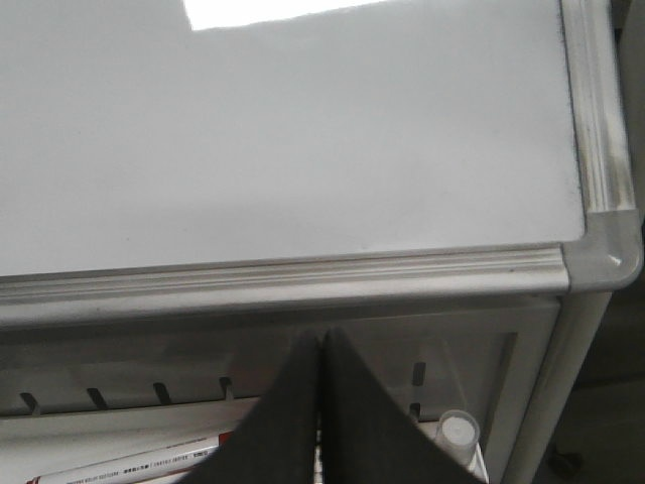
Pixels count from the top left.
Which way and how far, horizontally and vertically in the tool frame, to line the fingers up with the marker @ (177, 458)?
left 8.8cm and down 16.3cm
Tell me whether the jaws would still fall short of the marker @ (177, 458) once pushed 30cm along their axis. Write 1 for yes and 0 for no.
0
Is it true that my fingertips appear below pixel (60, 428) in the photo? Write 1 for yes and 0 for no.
0
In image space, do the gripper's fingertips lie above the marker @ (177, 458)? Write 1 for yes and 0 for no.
1
